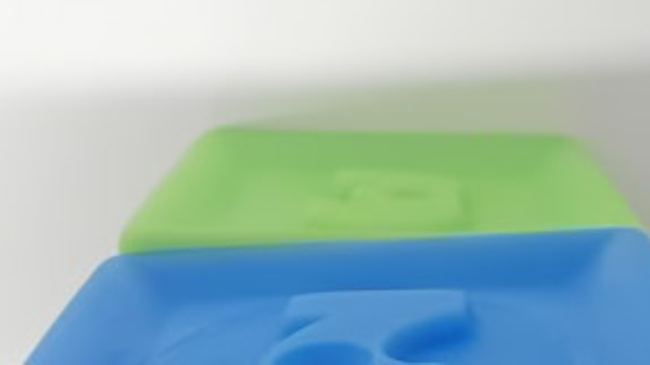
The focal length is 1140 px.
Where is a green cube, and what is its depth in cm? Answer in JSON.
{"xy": [250, 187], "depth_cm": 13.7}
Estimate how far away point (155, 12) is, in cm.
15.6
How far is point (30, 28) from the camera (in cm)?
15.7
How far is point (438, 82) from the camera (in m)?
0.159
